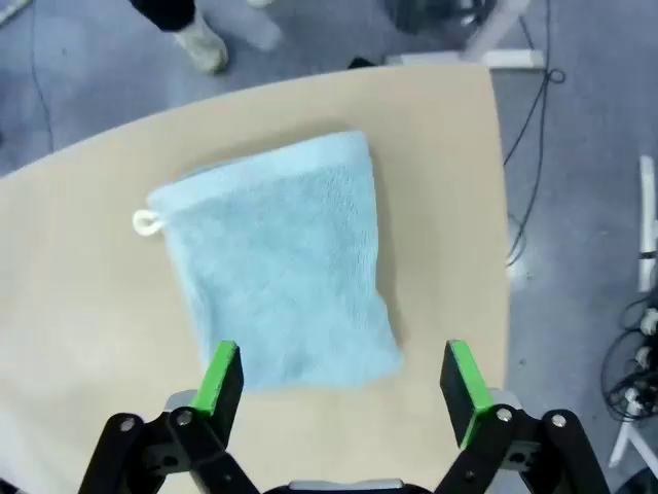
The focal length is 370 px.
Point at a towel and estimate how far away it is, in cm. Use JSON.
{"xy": [279, 272], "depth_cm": 26.9}
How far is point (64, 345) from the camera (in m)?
0.35
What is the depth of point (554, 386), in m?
1.21
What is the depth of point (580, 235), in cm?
109.0
